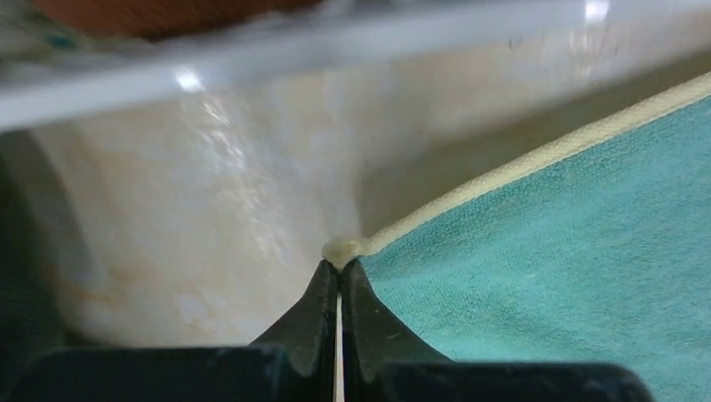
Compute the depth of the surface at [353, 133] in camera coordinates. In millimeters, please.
That's 159 millimeters.
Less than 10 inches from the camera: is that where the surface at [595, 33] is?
yes
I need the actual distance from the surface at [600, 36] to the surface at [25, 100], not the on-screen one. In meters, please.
They're about 0.154 meters apart.
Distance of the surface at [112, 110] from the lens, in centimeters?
I'd say 15.9 centimeters.
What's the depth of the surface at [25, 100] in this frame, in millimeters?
74 millimeters or so.
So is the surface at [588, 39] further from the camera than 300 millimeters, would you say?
no
